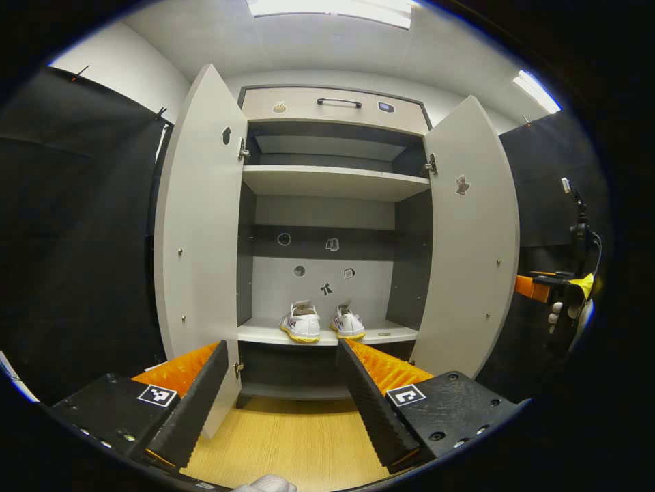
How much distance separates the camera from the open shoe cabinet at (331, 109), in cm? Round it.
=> Approximately 46 cm.
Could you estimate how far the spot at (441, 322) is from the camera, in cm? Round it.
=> Approximately 43 cm.
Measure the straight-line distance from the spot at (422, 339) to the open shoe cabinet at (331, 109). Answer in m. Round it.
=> Approximately 0.70 m.
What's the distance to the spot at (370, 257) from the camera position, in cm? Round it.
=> Approximately 75 cm.
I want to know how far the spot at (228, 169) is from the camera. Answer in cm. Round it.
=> Approximately 38 cm.
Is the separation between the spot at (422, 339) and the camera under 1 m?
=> Yes.
